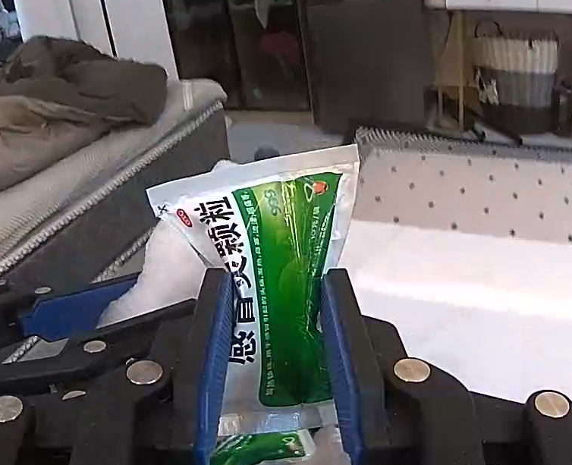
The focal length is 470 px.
Say the depth of the spot at (269, 319).

4.3in

Give a pixel on a green-and-white sachet, and its distance along the optical axis in inches.

(281, 244), 4.1in

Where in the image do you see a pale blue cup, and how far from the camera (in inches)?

I'd need a view that shows the pale blue cup, and this one doesn't.

